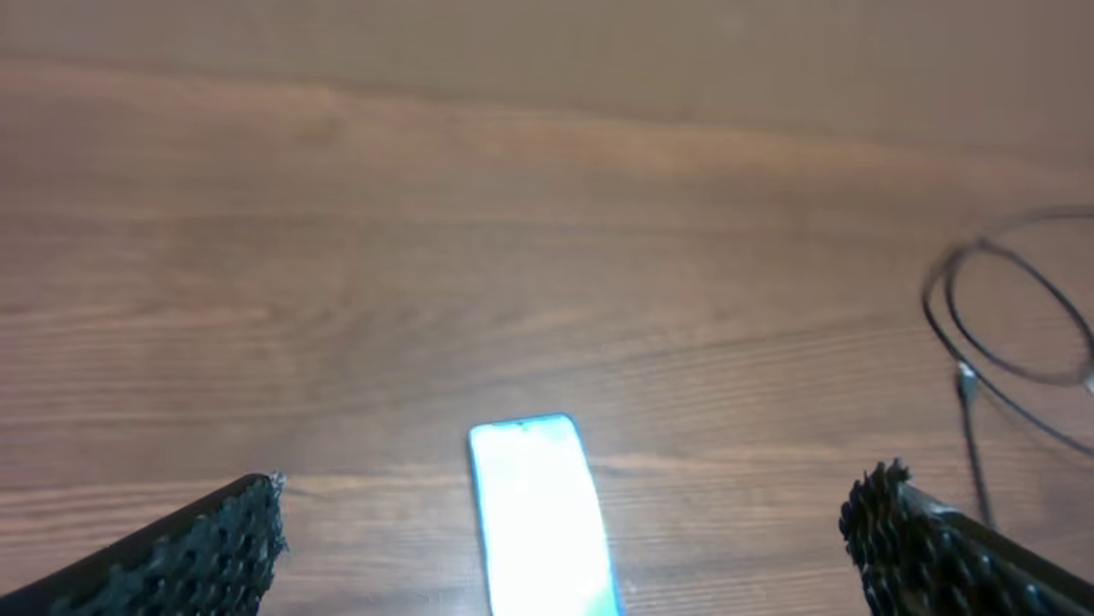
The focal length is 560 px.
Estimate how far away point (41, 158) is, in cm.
43.3
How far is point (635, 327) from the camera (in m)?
0.460
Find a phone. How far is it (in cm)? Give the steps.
Location: (544, 541)
Edge pixels: (482, 528), (599, 513)
Size in the image = √((599 − 482)² + (528 − 513)²) = 118 px
Physical size ≈ 7.8 cm
Depth = focal length × physical size ÷ size in the image = 560 × 7.8 ÷ 118 = 37.0 cm
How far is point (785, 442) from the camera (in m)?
0.428
